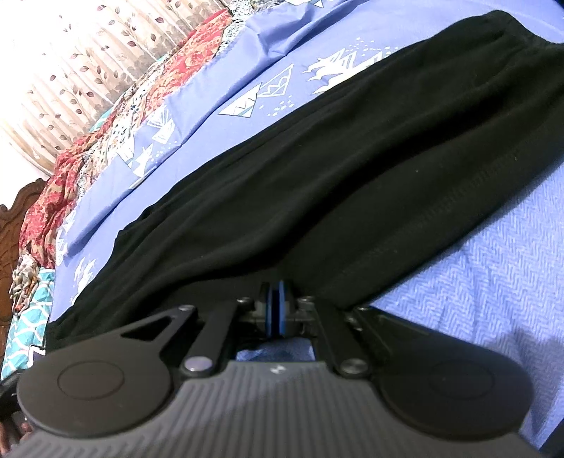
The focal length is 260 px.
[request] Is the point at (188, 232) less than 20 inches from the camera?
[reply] yes
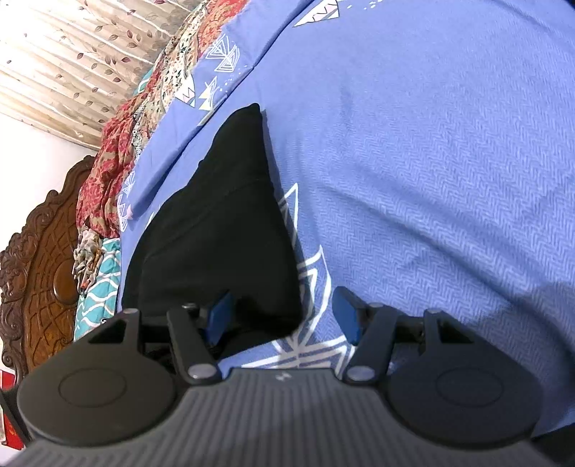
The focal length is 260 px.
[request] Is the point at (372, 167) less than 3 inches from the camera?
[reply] no
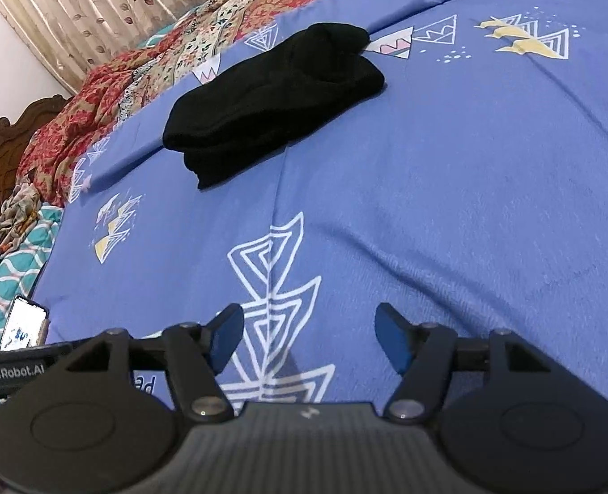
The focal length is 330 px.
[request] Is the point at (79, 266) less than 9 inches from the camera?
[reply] no
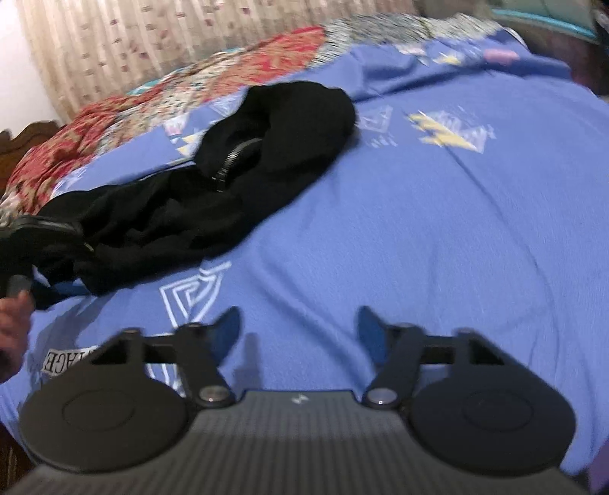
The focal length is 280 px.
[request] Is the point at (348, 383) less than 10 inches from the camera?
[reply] yes
